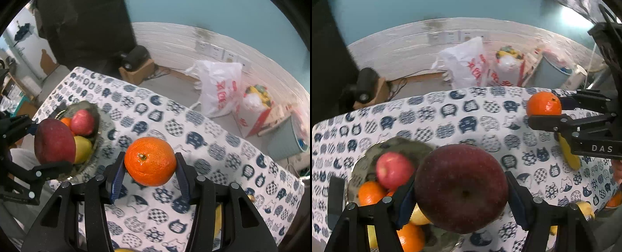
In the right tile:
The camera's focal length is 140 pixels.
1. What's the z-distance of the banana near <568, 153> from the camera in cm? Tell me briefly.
Somewhere near 26.5 cm.
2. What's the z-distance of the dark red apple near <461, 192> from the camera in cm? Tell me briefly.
Somewhere near 7.3 cm.
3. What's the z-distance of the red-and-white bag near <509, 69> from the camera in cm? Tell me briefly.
Somewhere near 61.4 cm.
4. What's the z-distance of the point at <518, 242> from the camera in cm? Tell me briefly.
Somewhere near 17.1 cm.
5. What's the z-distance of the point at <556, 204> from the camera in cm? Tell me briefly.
Somewhere near 21.9 cm.
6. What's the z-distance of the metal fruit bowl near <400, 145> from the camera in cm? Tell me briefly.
Somewhere near 23.2 cm.
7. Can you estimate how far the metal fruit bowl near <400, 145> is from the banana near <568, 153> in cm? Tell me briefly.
Estimated: 38.4 cm.
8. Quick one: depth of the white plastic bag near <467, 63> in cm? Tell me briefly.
Around 63.5 cm.
